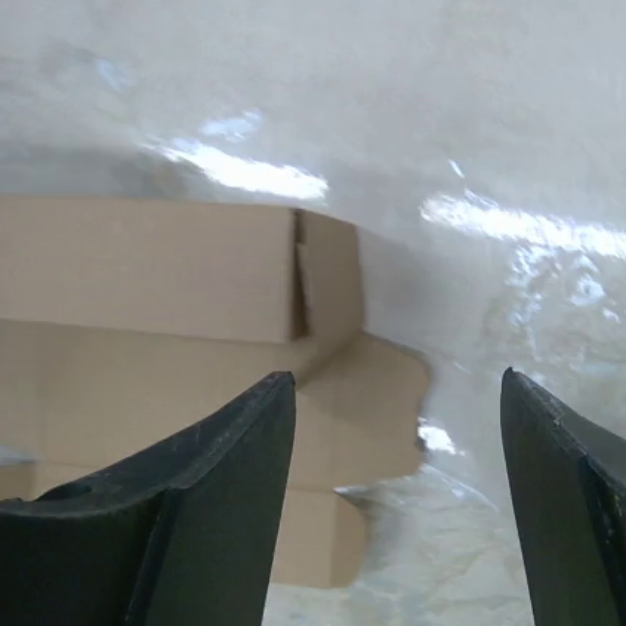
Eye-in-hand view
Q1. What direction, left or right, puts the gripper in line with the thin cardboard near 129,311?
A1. left

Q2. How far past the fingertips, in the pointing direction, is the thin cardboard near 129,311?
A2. approximately 5.9 cm

